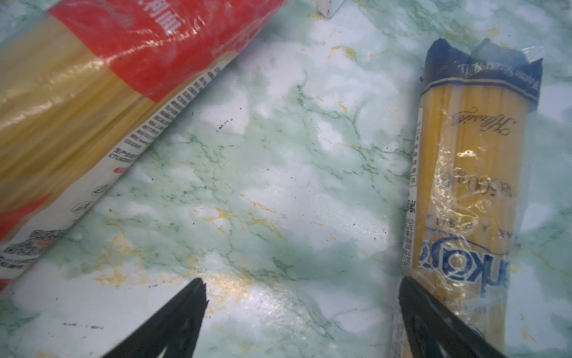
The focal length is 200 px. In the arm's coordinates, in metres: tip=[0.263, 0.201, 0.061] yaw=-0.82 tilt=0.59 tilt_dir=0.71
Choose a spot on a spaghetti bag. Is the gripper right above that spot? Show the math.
Spaghetti bag: at (481, 88)
Spot straight below the gripper: (296, 257)
Error right in the picture ≈ 0.112 m
Error up in the picture ≈ 0.102 m
Picture right, in the arm's axes = (cos(yaw), sin(yaw)) = (cos(-0.82), sin(-0.82)) = (0.682, -0.731)
Picture up, in the arm's axes = (-sin(yaw), cos(yaw)) = (0.731, 0.682)
Move = error right × picture right + error up × picture up = 0.112 × (0.682, -0.731) + 0.102 × (0.731, 0.682) = (0.151, -0.012) m
Target = tip + move = (0.263, 0.201) + (0.151, -0.012) = (0.414, 0.189) m
Distance to move = √(0.151² + (-0.012)²) = 0.151 m
Lined up (within 0.02 m)? 0.151 ≥ 0.02, so no
